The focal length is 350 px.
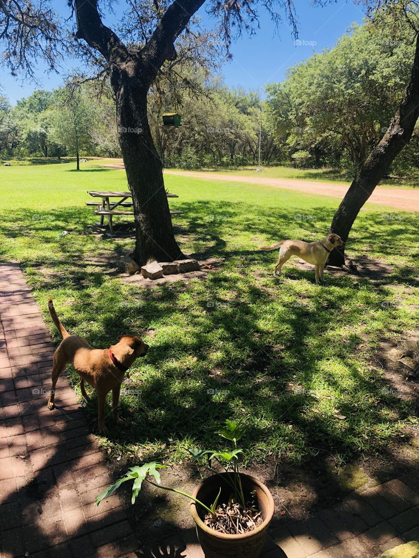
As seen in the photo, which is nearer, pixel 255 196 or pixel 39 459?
pixel 39 459

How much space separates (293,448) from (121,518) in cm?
142

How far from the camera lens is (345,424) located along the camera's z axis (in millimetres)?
3174

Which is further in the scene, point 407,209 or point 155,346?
point 407,209

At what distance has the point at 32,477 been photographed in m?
2.57

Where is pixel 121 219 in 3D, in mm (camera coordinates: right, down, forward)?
(-2896, -1957, 11695)

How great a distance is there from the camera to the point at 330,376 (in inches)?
151

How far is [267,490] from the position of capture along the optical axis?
80.3 inches

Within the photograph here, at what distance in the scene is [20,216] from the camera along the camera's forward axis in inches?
462

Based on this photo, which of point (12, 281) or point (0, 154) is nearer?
point (12, 281)

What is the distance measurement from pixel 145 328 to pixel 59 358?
5.61 ft

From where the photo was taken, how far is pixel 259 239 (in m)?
9.52

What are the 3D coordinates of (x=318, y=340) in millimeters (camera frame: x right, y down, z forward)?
(1412, 801, 4582)

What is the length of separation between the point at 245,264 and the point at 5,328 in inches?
182

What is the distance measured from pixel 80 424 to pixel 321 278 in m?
4.90

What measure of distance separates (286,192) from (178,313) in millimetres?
15802

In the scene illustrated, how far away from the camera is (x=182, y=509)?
7.86 feet

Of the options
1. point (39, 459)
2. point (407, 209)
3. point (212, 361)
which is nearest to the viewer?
point (39, 459)

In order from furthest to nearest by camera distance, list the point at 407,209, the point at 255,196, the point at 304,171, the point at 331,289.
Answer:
the point at 304,171, the point at 255,196, the point at 407,209, the point at 331,289

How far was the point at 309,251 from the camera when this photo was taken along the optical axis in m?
6.34

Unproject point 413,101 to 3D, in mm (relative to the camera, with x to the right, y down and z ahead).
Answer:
(3471, -3018, 6012)

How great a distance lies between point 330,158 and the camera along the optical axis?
147ft

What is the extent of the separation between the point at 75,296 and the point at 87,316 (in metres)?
0.87
